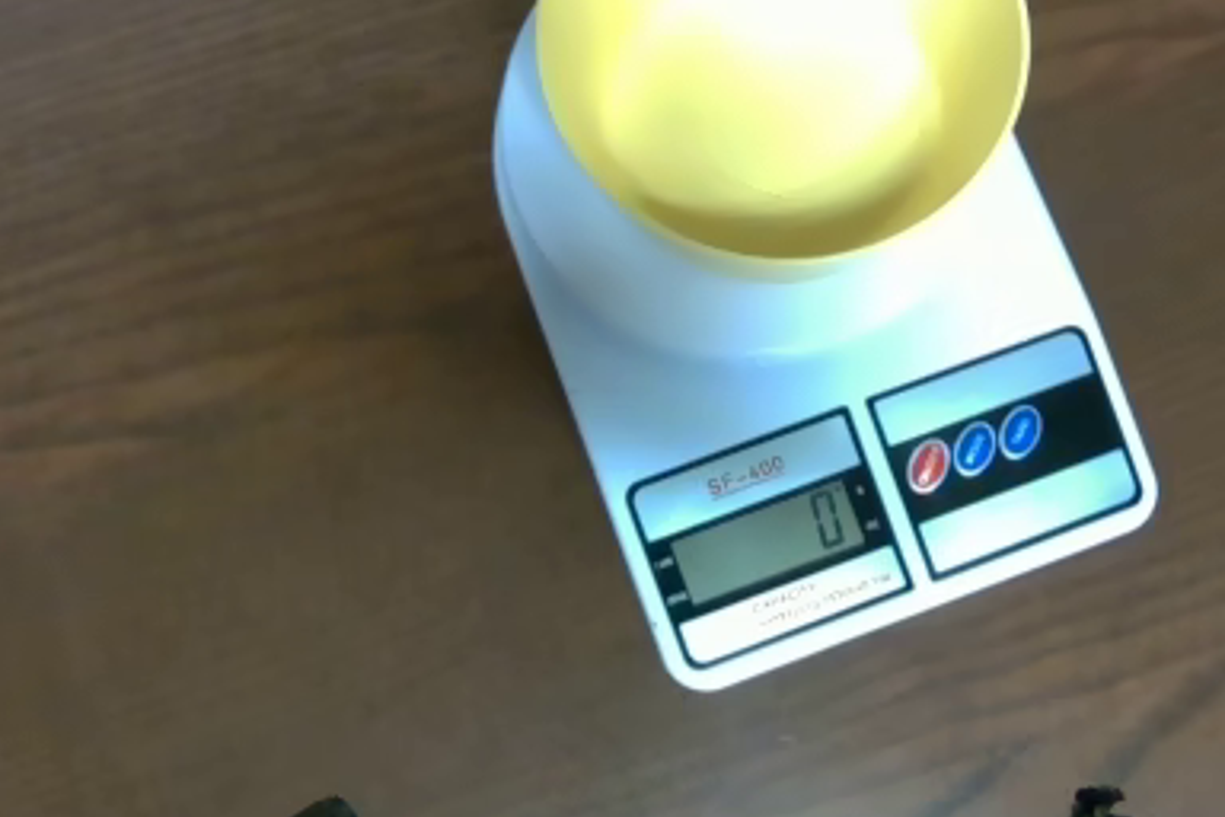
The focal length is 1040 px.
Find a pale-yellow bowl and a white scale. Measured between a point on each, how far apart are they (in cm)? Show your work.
Pale-yellow bowl: pixel (779, 78), depth ≈ 28.6 cm
White scale: pixel (658, 301), depth ≈ 26.8 cm
Gap across the image ≈ 7.3 cm
Depth gap = 28.6 − 26.8 = 1.8 cm
Straight-line distance = √(gap across the image² + depth gap²) = √(7.3² + 1.8²) = 7.5 cm
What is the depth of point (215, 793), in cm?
29.6
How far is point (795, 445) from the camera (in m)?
0.29
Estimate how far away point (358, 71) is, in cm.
33.4
